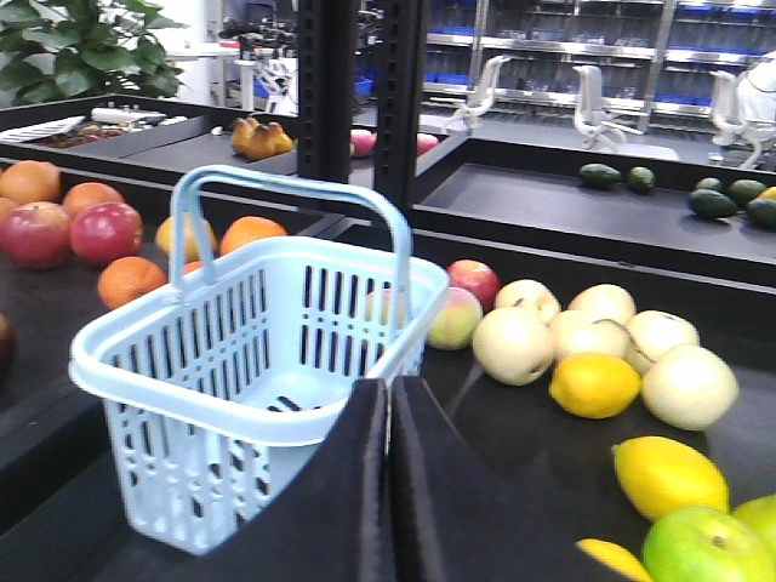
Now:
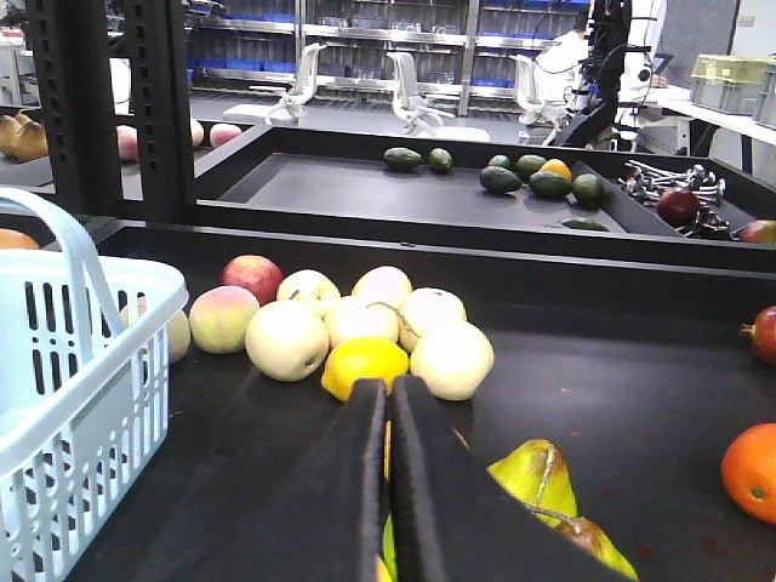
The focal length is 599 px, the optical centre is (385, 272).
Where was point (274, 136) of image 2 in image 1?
[469, 147]
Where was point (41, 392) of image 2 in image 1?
[303, 362]
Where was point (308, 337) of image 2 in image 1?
[536, 346]
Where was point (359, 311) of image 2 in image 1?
[587, 325]
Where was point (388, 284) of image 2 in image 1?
[612, 302]
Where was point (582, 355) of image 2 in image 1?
out of view
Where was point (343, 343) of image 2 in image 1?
[572, 356]
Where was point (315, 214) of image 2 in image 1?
[526, 225]
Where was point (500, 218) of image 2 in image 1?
[716, 245]
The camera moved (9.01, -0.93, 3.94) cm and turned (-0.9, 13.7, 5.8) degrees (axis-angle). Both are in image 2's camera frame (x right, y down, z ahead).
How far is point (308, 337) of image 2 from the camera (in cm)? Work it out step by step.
Match in image 1: (536, 346)
Lens distortion: small
Without the rotation = (536, 346) rotated by (0.9, -13.7, -5.8) degrees = (396, 326)
Parallax in x = 396 - 308 = 88 px
Pixels from centre = 396 - 385 = 11 px
Depth = (focal length · move right - pixels from centre · move ahead) / parallax = (599 · 9.01 - 11 · 3.94) / 88 = (5396.99 - 43.34) / 88 = 5353.65 / 88 = 60.8 cm
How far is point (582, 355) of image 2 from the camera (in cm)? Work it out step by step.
Match in image 1: out of view, so can't triangulate
Depth ≈ 72.1 cm
